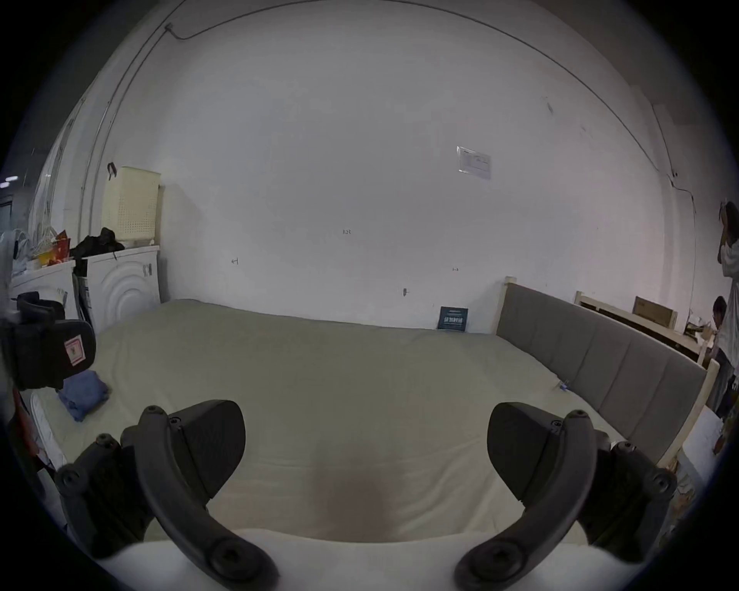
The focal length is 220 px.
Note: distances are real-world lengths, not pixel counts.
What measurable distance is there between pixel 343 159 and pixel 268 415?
1.141m

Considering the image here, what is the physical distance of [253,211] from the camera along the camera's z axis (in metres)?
1.031

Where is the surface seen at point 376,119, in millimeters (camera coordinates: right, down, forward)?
(38, -960, 935)

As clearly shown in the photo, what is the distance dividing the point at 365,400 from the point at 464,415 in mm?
271

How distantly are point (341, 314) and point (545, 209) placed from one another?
148.7 centimetres

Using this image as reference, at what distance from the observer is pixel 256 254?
108.7 centimetres

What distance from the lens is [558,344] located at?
25.30 inches

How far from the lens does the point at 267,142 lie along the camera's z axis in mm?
938

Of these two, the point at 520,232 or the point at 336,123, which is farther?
the point at 520,232

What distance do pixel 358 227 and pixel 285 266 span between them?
1.439 ft

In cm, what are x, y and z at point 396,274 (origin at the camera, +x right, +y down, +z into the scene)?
(14.0, -11.6, 113.9)

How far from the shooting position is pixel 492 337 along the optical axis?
3.475 feet

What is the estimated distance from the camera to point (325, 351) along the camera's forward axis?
78.9 centimetres

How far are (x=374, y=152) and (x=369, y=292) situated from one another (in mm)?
755

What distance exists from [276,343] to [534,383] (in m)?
0.973

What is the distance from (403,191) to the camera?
3.414 ft

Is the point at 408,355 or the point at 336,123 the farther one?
the point at 336,123

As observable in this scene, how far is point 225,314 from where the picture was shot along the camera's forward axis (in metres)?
0.986

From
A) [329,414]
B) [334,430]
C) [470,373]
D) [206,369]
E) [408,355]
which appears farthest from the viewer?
[408,355]

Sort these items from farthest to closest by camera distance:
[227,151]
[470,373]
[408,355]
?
[227,151] > [408,355] > [470,373]

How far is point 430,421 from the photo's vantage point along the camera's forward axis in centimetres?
47.3

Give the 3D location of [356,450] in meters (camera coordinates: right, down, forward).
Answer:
(-0.027, 0.316, 0.374)

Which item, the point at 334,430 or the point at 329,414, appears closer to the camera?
the point at 334,430
